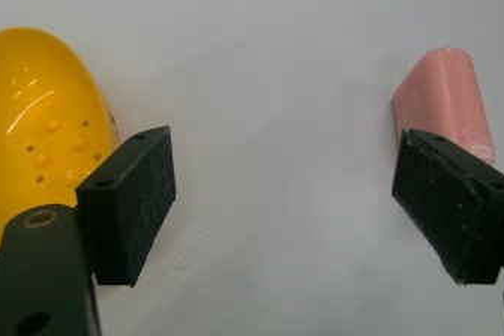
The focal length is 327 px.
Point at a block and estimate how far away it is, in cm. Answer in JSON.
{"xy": [446, 99], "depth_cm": 17.7}
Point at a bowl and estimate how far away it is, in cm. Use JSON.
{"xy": [20, 126], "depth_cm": 18.1}
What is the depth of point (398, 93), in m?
0.224
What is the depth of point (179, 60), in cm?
23.8
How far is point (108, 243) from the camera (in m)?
0.074
